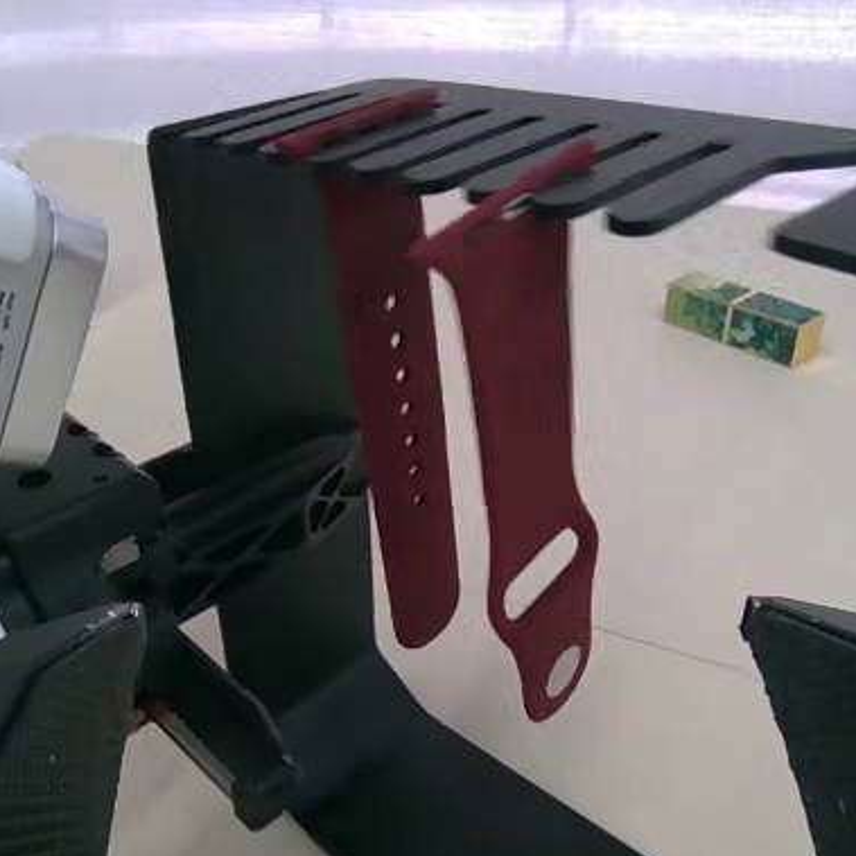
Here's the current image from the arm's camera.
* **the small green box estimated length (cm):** 7
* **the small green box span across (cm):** 3
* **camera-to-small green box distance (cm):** 42
